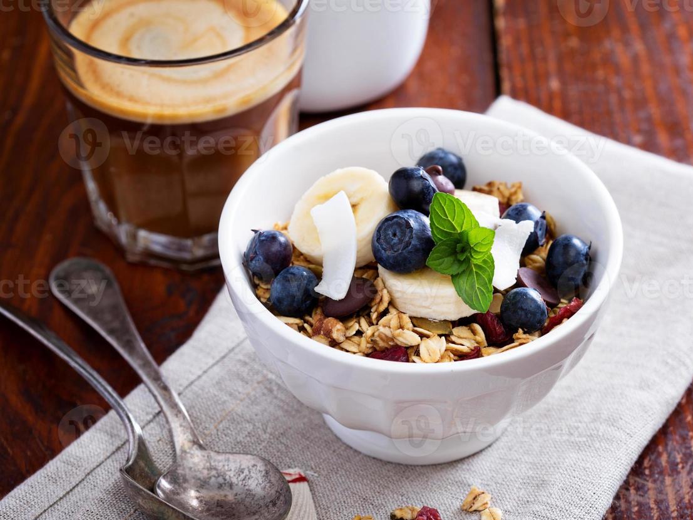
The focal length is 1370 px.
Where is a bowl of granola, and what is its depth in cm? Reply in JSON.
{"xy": [420, 274], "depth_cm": 40.8}
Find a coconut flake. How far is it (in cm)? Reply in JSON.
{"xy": [336, 245], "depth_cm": 40.9}
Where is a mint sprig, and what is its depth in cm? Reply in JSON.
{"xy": [462, 250], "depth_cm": 39.8}
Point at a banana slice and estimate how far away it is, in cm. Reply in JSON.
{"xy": [362, 207], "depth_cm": 42.1}
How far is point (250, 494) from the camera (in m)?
0.413
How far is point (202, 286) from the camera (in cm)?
50.1
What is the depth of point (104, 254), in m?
0.509
